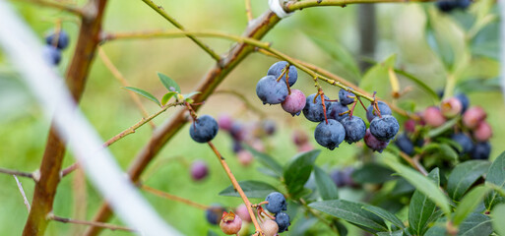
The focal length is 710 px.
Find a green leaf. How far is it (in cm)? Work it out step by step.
Location: (351, 213)
Endpoints: (314, 202), (387, 227)
Apparent span = sqrt((387 - 314)**2 + (227 - 202)**2) = 77 px
True span ~ 3.9 cm
Depth = focal length * true span / apparent span = 710 * 3.9 / 77 = 36.0 cm
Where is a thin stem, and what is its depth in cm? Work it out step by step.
Location: (123, 135)
Endpoints: (61, 174), (181, 102)
Apparent span = sqrt((181 - 61)**2 + (174 - 102)**2) = 140 px
True span ~ 6.9 cm
Depth = focal length * true span / apparent span = 710 * 6.9 / 140 = 35.0 cm
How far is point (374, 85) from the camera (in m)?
0.458
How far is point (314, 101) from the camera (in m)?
0.351
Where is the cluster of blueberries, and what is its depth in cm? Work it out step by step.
Location: (334, 111)
Endpoints: (259, 81), (392, 138)
Apparent span = sqrt((392 - 259)**2 + (138 - 81)**2) = 145 px
True span ~ 7.0 cm
Depth = focal length * true span / apparent span = 710 * 7.0 / 145 = 34.3 cm
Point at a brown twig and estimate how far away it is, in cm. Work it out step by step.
Location: (90, 223)
Endpoints: (48, 216), (134, 230)
Apparent span = sqrt((134 - 48)**2 + (230 - 216)**2) = 87 px
True span ~ 4.2 cm
Depth = focal length * true span / apparent span = 710 * 4.2 / 87 = 34.3 cm
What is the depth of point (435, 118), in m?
0.470
